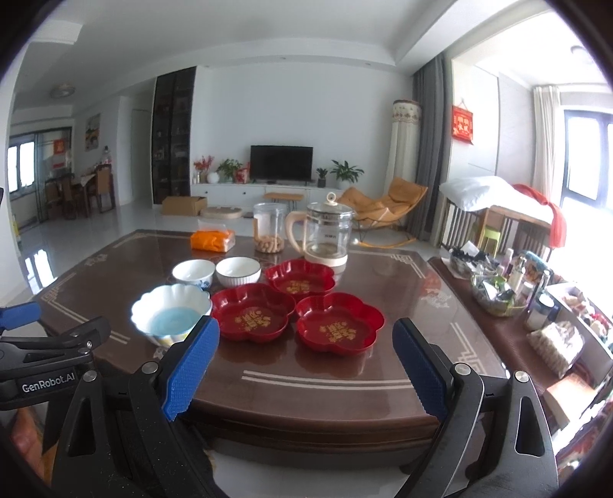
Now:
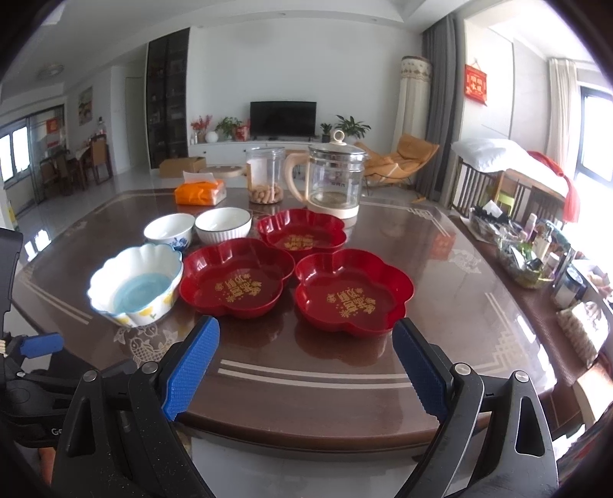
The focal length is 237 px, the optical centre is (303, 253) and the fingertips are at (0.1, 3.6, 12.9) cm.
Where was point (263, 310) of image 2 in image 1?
[273, 336]
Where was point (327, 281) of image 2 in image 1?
[320, 316]
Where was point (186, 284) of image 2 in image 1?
[214, 317]
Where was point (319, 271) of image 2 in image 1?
[314, 309]
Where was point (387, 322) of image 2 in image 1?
[364, 345]
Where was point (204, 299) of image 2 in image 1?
[226, 328]
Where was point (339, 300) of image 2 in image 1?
[329, 331]
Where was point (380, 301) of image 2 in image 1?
[359, 331]
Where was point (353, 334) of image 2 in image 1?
[338, 353]
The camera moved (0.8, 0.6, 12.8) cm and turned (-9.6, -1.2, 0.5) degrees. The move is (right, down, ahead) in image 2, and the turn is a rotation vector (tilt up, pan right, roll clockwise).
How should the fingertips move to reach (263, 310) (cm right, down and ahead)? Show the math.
In image 1: (273, 336)
Lens distortion: too large to triangulate
Depth ≈ 29.0 cm
Right of the camera ≈ -5.0 cm
Down from the camera ≈ 7.2 cm
From the fingertips = (right, down, depth) - fingertips = (-5.0, 7.2, 29.0) - (0.1, 3.6, 12.9) = (-5.1, 3.6, 16.1) cm
Is that point where the fingertips would close? no
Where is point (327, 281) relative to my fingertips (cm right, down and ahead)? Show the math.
In image 1: (320, 316)
Lens distortion: small
Corrected for the turn = (320, 316) rotated by (9.6, 1.2, -0.5) degrees = (325, 275)
Shift in y = 275 - 281 = -6 px, too small to triangulate
Depth ≈ 38.0 cm
Right of the camera ≈ 4.0 cm
Down from the camera ≈ 4.5 cm
From the fingertips = (right, down, depth) - fingertips = (4.0, 4.5, 38.0) - (0.1, 3.6, 12.9) = (3.9, 0.9, 25.1) cm
Is that point where the fingertips would close? no
